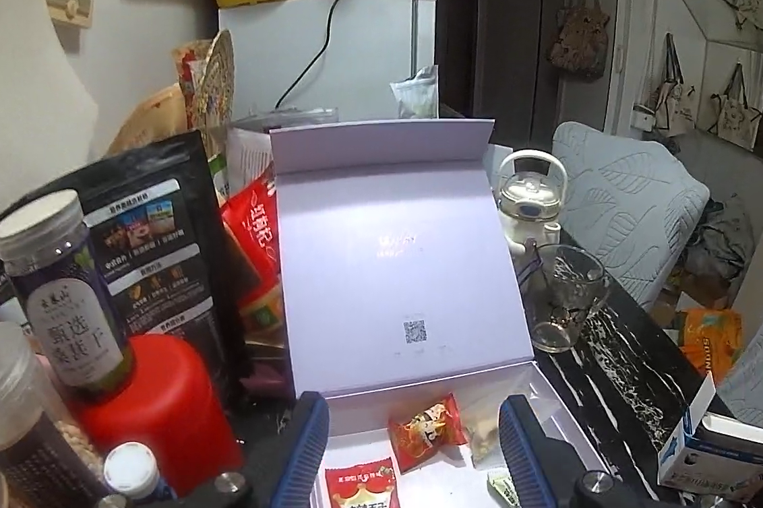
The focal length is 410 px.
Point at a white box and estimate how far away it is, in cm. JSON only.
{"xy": [390, 230], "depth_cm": 39.3}
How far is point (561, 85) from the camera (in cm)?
220.6
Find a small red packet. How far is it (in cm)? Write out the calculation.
Pixel: (435, 427)
Edges: (392, 448), (459, 419)
Size in pixels = √((459 − 392)² + (448 − 419)²) = 73 px
True size ≈ 6.4 cm
Distance = focal length × true size / size in pixels = 410 × 6.4 / 73 = 35.9 cm
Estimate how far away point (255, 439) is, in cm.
36.3
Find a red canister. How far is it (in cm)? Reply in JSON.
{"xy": [169, 409], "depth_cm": 21.0}
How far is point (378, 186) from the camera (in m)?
0.41
